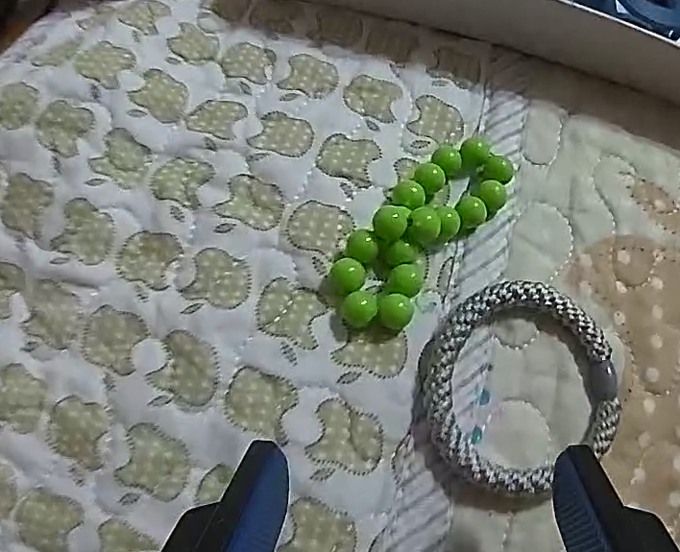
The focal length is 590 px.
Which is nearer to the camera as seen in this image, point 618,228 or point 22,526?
point 22,526

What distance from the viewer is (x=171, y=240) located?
0.542ft

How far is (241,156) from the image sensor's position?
0.18 meters

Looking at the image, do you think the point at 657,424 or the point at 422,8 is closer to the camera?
the point at 657,424

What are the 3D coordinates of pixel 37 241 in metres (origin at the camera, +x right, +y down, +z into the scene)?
(-0.090, -0.011, 0.160)

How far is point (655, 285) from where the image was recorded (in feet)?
0.55

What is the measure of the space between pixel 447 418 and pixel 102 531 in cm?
9.4

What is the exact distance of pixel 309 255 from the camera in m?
0.17

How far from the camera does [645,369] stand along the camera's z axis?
158 mm

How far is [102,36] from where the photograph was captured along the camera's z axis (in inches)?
7.21

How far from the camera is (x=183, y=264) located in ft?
0.54

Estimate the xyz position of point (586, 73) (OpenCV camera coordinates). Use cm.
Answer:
(9.1, -7.9, 20.3)

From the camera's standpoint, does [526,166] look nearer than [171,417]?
No

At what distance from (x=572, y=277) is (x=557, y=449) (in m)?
0.05

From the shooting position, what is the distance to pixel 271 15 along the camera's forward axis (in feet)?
0.67

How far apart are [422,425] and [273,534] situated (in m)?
0.05

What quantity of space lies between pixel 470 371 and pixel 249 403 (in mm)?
60

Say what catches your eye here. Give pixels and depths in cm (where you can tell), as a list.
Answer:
- green beads (422,238): 16.1 cm
- grey band (520,398)
- quilt (90,315): 15.5 cm
